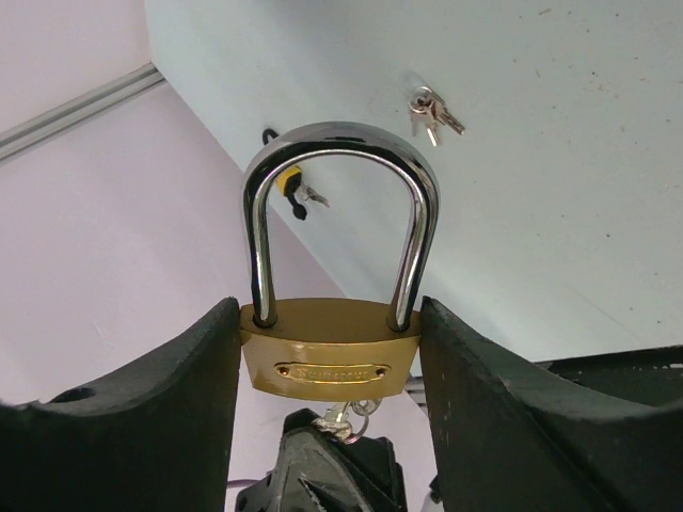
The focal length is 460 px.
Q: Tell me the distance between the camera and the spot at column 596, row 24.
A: 25.5 centimetres
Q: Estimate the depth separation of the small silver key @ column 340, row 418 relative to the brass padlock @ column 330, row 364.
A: 5.8 centimetres
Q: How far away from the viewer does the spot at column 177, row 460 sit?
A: 8.0 centimetres
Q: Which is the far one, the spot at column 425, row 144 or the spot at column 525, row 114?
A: the spot at column 425, row 144
